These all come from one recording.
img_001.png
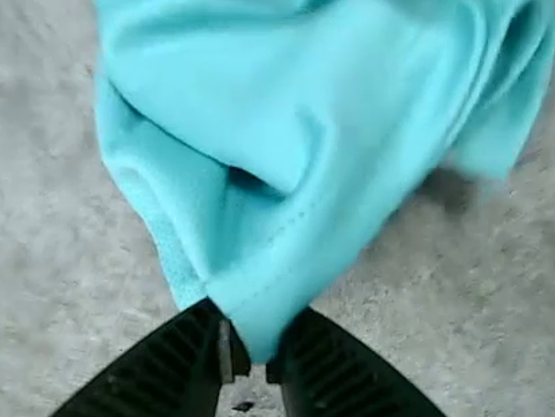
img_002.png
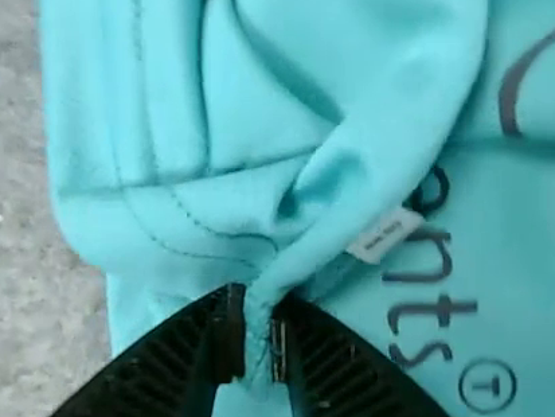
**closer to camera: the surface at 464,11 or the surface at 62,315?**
surface at 464,11

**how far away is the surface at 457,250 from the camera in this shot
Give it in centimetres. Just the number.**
11.6

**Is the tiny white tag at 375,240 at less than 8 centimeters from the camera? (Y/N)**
N.

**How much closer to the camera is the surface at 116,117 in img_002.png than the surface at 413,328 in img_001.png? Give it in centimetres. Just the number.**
7.2

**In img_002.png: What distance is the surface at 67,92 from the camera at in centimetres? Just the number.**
11.7

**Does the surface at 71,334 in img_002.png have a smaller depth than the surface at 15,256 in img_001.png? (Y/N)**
Y.

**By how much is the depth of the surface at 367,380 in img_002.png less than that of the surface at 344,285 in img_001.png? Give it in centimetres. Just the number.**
8.7

